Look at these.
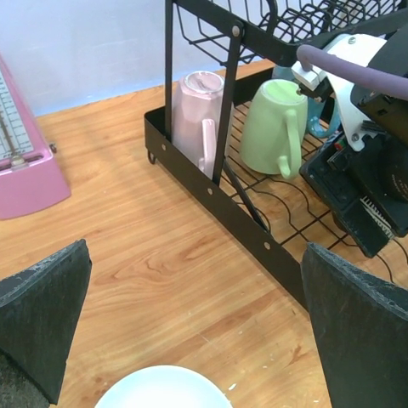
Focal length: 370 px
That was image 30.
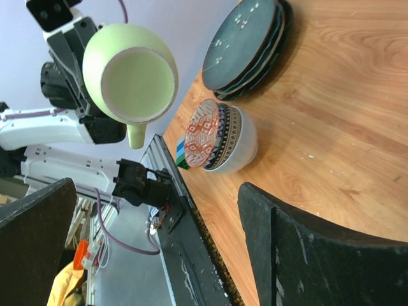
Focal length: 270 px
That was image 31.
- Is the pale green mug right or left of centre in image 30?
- Right
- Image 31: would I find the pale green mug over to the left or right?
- Left
